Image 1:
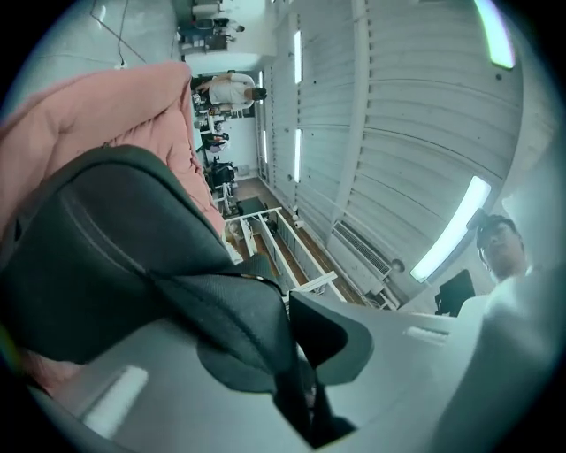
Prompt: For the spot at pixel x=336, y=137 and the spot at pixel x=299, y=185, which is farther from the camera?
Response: spot at pixel x=299, y=185

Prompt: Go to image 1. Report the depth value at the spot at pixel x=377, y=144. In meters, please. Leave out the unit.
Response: 1.53

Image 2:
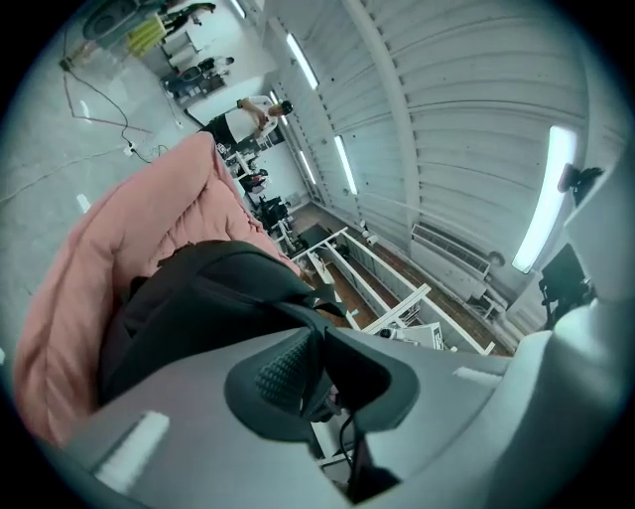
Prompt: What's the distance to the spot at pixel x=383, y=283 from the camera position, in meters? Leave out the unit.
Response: 2.54

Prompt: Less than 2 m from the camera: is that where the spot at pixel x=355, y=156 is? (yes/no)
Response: no

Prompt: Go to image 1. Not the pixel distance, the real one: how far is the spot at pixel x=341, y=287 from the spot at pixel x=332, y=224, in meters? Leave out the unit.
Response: 1.27

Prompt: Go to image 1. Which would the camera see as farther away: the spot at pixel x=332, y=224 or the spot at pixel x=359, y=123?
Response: spot at pixel x=332, y=224

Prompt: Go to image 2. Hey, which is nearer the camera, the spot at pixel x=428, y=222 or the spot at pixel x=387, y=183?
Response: spot at pixel x=428, y=222

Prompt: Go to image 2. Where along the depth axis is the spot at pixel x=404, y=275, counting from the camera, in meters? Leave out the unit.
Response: 2.54

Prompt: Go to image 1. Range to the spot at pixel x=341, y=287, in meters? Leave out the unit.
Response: 2.30

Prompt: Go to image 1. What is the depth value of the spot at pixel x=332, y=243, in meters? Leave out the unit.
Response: 2.64

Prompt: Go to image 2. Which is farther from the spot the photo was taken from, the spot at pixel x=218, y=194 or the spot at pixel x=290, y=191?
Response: spot at pixel x=290, y=191

